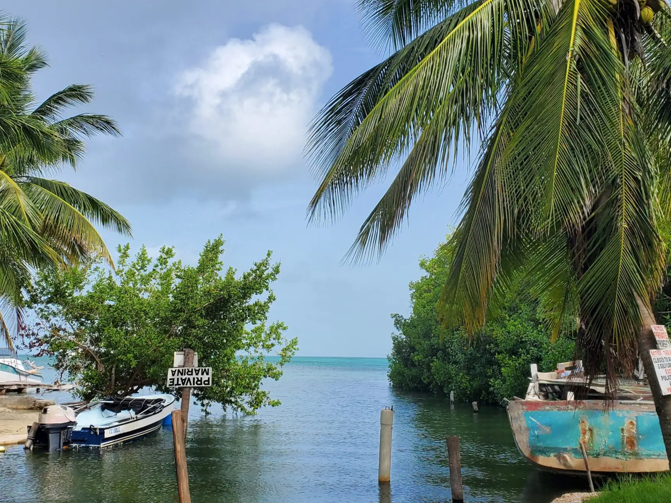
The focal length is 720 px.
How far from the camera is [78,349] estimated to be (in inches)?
909

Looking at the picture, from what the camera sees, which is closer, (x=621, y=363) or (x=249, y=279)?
(x=621, y=363)

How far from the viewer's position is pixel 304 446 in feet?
78.6

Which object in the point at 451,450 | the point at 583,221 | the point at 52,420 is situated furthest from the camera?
the point at 52,420

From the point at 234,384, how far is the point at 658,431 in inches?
502

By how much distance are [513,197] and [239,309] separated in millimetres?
15998

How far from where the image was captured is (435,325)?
158 feet

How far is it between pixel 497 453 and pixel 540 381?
309 cm

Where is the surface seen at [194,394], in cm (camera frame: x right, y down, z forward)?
(-540, 547, 2685)

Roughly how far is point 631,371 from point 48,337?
18.6 meters

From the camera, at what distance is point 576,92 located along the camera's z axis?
7.99 metres

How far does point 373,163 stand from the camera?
9357 millimetres

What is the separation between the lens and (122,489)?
1543 cm

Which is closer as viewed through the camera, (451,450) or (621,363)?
(621,363)

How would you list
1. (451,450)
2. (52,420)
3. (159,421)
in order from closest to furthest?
(451,450), (52,420), (159,421)

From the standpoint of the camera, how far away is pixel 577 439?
604 inches

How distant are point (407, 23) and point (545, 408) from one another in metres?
8.62

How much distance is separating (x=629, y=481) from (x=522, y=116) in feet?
20.0

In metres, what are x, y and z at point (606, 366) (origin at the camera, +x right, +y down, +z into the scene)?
(3.52, 1.52, 9.81)

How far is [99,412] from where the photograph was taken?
22325 mm

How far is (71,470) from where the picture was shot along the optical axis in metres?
17.4

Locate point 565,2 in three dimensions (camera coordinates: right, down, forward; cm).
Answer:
(270, -295, 897)

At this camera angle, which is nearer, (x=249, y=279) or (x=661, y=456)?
(x=661, y=456)
